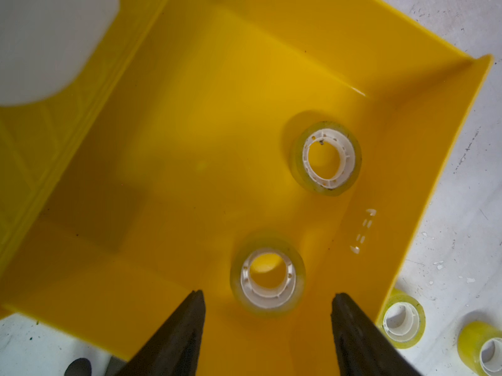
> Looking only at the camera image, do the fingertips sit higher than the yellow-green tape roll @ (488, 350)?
yes
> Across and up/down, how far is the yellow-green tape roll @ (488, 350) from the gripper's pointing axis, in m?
0.228 m right; 0.157 m down
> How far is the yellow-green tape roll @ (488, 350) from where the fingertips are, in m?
0.283 m
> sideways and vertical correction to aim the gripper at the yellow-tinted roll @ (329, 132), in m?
0.038 m right; 0.055 m up
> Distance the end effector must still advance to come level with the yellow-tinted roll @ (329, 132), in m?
0.074 m
